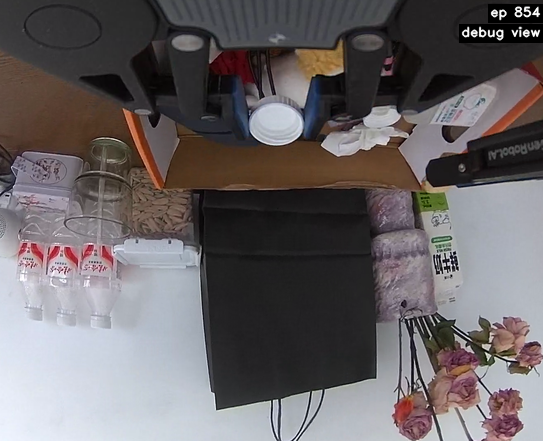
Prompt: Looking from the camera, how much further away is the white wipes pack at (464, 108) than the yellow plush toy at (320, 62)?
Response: 32 mm

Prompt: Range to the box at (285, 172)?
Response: 346 mm

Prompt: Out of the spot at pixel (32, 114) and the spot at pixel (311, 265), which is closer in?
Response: the spot at pixel (32, 114)

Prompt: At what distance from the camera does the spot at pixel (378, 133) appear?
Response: 318 mm

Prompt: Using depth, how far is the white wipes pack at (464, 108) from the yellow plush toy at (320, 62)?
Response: 143 mm

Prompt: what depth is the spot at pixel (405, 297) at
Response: 449 mm

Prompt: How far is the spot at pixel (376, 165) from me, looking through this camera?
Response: 374 mm

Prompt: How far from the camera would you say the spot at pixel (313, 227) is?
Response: 449 mm

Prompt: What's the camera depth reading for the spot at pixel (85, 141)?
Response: 329 mm

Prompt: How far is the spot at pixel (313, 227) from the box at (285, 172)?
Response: 131 mm

